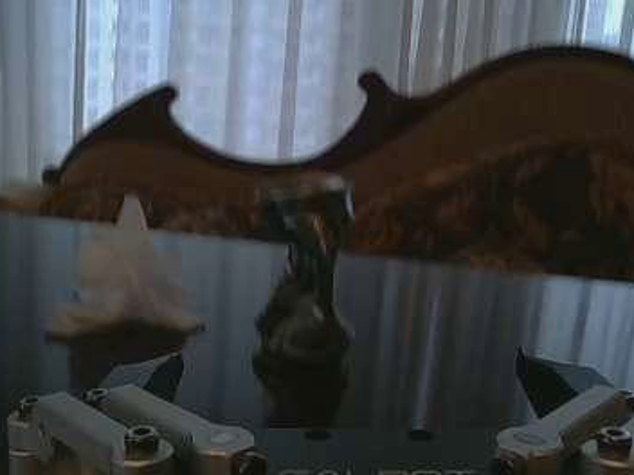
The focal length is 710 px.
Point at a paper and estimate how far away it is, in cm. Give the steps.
Position in the image: (123, 283)
Endpoints: (51, 321), (163, 263)
Span in pixels = √((163 - 51)² + (321 - 263)²) = 126 px
True span ≈ 7.2 cm
Depth = focal length × true span / span in pixels = 710 × 7.2 / 126 = 40.6 cm
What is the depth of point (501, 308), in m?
0.505
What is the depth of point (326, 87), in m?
2.404
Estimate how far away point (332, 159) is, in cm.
184.9
